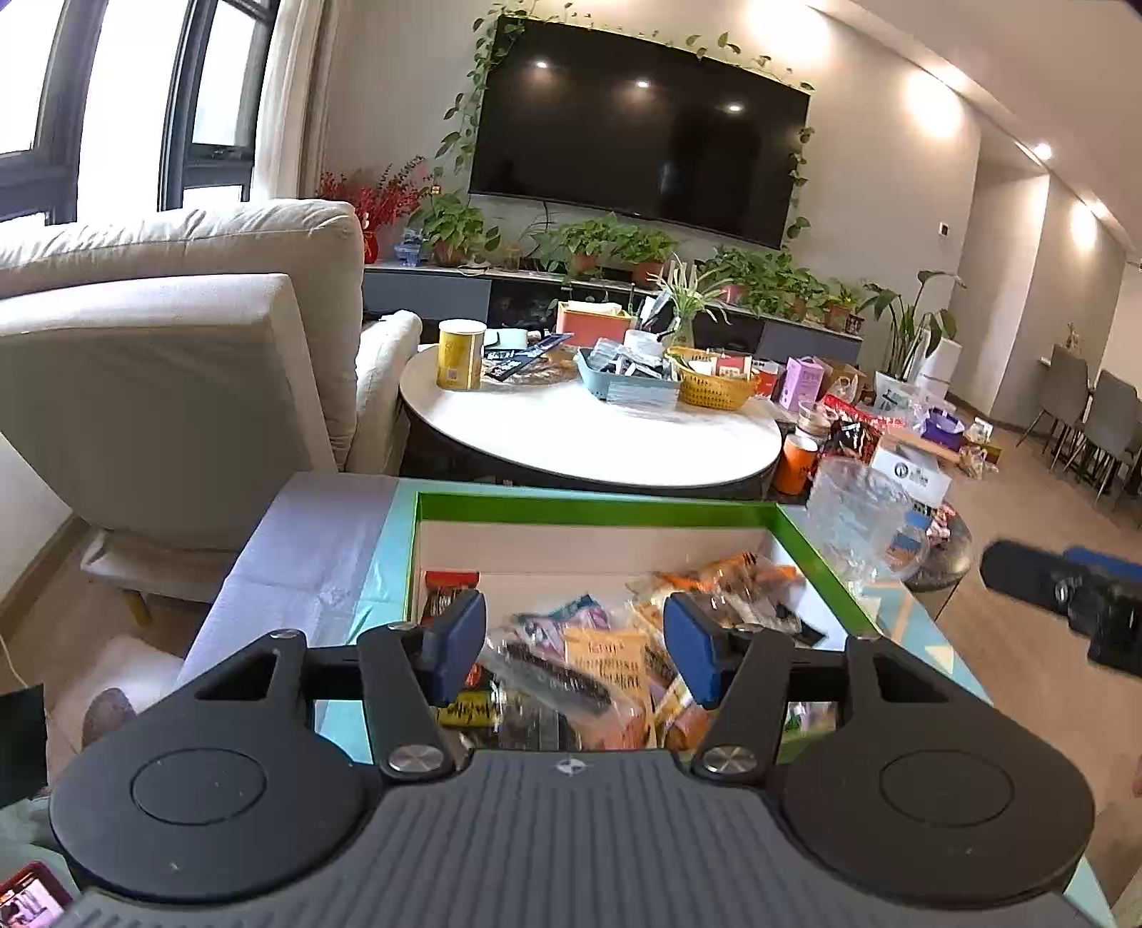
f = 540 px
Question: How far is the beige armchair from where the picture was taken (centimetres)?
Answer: Close to 40.9 cm.

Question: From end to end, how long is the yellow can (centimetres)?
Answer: I make the yellow can about 13.0 cm.

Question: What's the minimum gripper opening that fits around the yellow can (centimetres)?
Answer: I'd say 8.1 cm.

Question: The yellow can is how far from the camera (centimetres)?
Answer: Approximately 91.1 cm.

